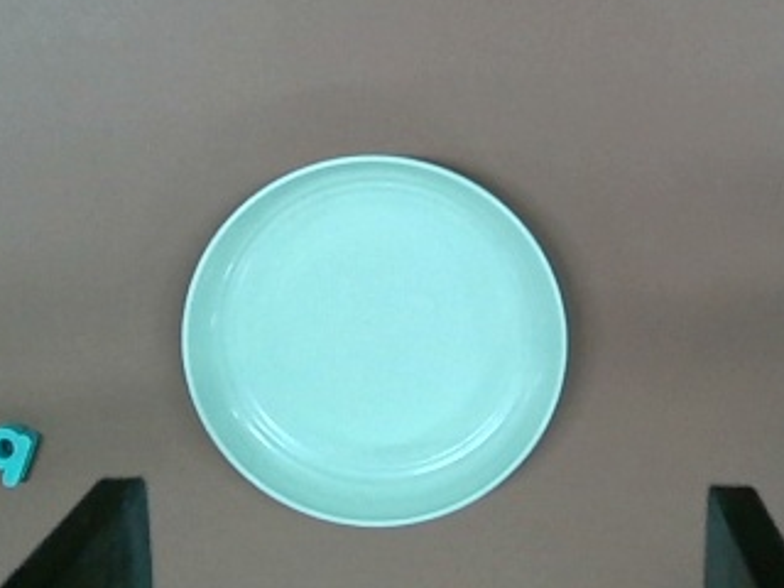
**Question:** Before I do anything, I need to know how wide the blue plate at (376, 334) is.
(1) 0.63 m
(2) 0.20 m
(3) 0.35 m
(4) 1.13 m
**Answer:** 2

**Question:** How far does the blue plate at (376, 334) lie from the point of view of this shot?
(1) 0.36 m
(2) 0.72 m
(3) 0.51 m
(4) 1.03 m
**Answer:** 3

